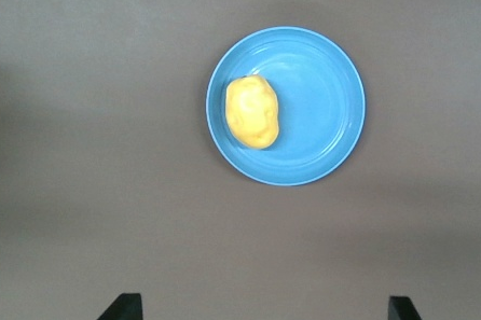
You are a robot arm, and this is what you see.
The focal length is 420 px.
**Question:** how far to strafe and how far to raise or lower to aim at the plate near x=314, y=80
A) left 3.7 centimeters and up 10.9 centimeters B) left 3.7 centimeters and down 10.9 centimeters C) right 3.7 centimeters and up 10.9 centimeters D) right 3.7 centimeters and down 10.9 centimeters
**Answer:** C

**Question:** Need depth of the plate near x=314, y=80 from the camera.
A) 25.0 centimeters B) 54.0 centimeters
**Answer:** B

